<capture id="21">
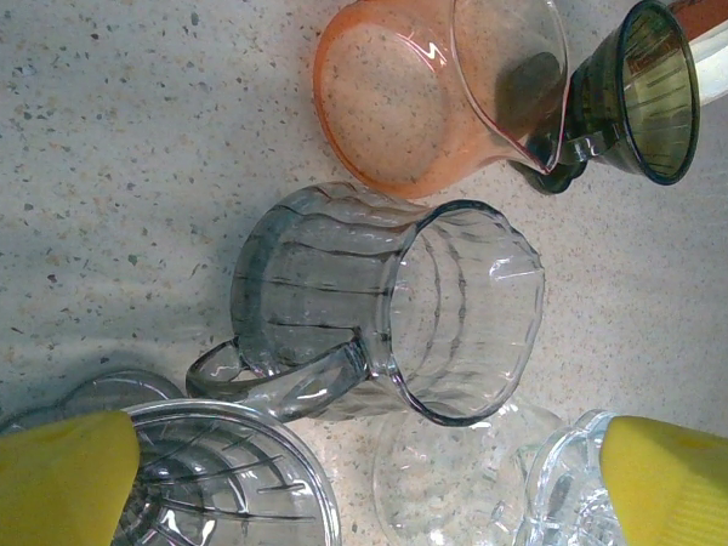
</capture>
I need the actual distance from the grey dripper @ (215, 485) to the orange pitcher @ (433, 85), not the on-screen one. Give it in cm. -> Best guess: 23.7 cm.
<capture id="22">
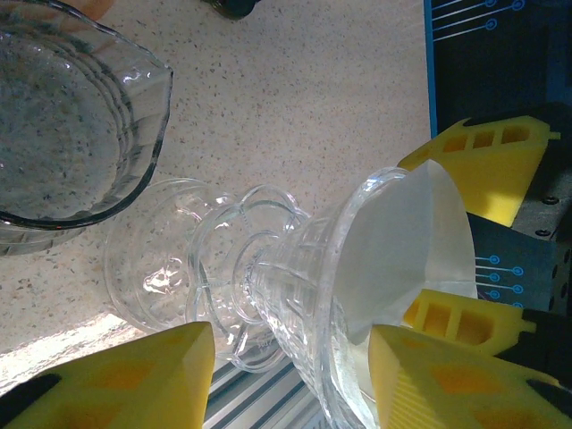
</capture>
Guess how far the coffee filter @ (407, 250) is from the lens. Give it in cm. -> Approximately 11.4 cm.
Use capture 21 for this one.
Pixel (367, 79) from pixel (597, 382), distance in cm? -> 30.8 cm or so.
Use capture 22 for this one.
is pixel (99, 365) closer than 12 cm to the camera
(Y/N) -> Y
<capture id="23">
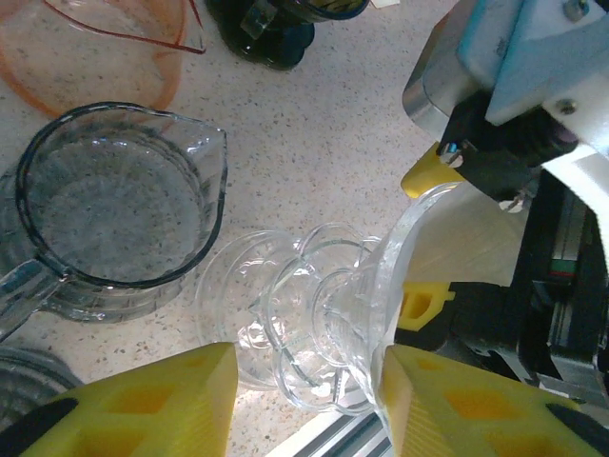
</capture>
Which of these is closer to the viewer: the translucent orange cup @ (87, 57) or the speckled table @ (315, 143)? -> The closer one is the translucent orange cup.
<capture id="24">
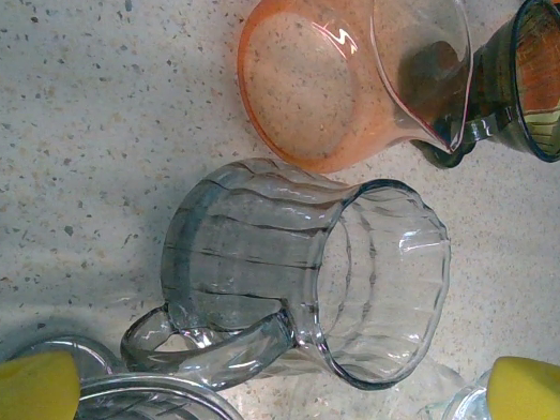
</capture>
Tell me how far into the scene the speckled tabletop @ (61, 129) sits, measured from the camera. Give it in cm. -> Close to 17.3 cm.
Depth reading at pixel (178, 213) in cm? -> About 18.6 cm from the camera.
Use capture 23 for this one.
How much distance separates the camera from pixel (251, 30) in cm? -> It's roughly 23.5 cm from the lens.
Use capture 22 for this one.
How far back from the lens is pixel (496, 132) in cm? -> I'd estimate 14.6 cm.
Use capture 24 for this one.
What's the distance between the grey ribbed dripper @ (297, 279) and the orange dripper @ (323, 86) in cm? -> That's roughly 16.5 cm.
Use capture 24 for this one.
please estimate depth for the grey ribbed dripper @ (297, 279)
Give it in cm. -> About 13.6 cm.
